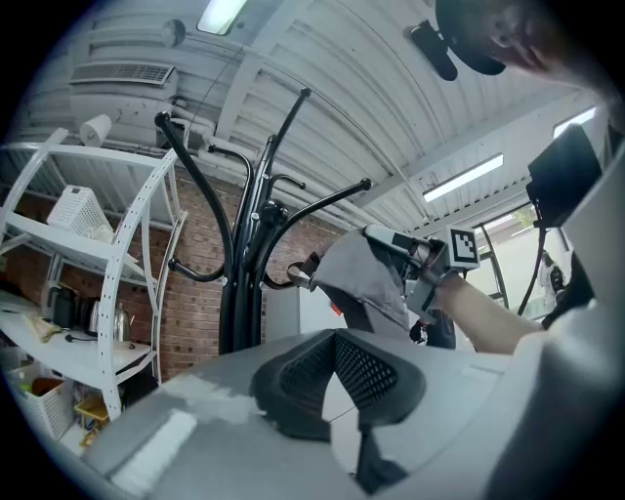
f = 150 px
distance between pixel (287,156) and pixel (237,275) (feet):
5.6
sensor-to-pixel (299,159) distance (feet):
4.9
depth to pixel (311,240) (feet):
5.6
